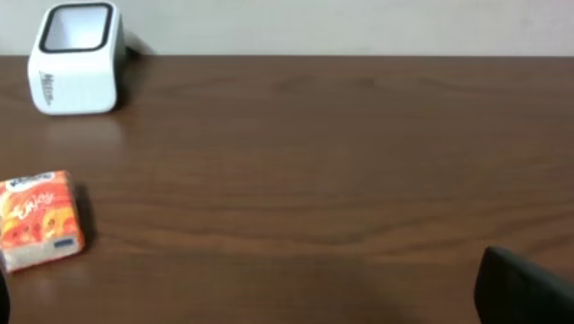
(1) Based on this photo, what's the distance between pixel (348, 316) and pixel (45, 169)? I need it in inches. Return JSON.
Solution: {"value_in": 11.2}
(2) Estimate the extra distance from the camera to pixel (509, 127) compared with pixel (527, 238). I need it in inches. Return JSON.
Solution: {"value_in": 4.8}
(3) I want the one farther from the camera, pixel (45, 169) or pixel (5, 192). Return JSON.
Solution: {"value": "pixel (45, 169)"}
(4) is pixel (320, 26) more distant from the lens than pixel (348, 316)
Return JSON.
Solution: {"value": true}
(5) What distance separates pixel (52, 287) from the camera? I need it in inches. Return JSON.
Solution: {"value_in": 11.5}
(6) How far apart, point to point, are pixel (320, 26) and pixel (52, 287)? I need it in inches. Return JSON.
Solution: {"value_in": 16.8}
